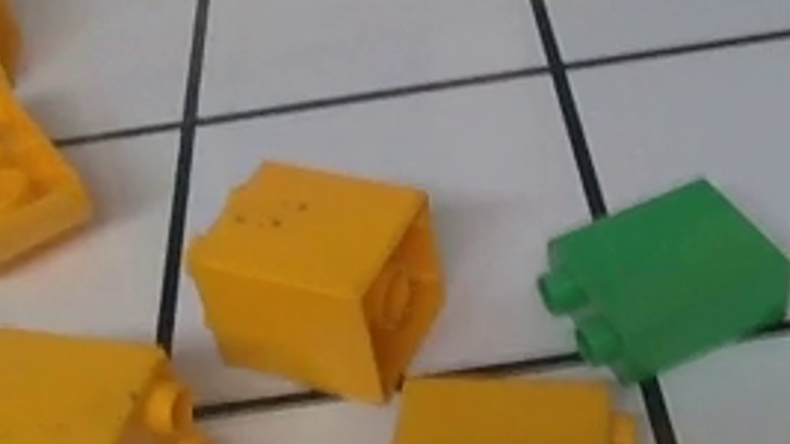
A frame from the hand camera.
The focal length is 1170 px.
Query: Does the green lego @ (670, 279) measure more than 2 cm in width? Answer yes or no.
Result: Yes
Query: Keeping the camera still, which direction would the green lego @ (670, 279) have to move to be centred left-to-right in the image? Answer left or right.
Result: Left
